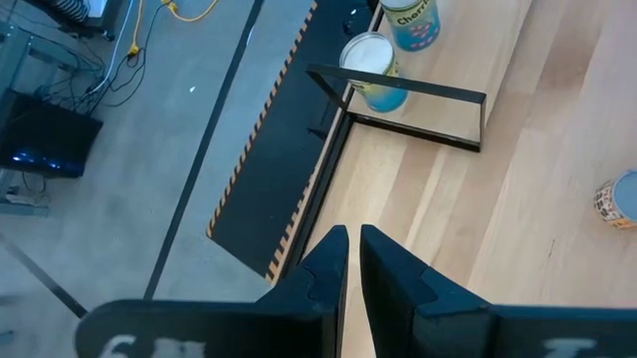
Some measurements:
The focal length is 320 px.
Q1. distance camera point (128, 21)
A rough figure will do.
A1. About 251 cm.

Q2. how far point (304, 228) from point (235, 100)
A rough figure will do.
A2. About 152 cm.

Q3. Is it more than 29 cm from the camera to point (523, 232)? Return a boolean.
A3. True

Q4. What's the depth of point (477, 61) in this frame? A rough figure will do.
A4. About 43 cm.

Q5. In three-dimensional space, how far apart are point (128, 21) and point (477, 61)? A rough figure will do.
A5. About 292 cm.

